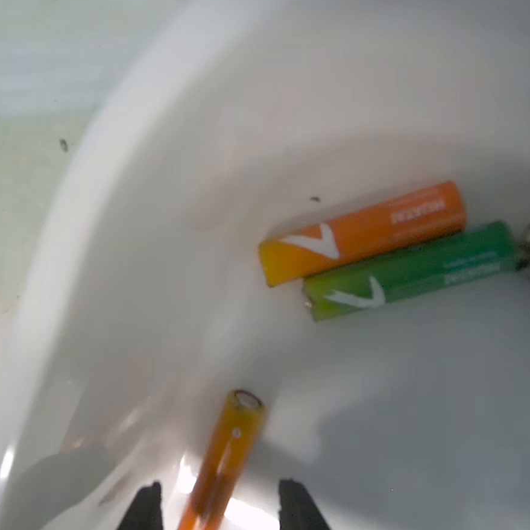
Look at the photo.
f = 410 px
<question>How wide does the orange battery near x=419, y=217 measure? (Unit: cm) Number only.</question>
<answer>1.0</answer>
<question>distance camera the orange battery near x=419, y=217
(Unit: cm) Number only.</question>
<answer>9.0</answer>
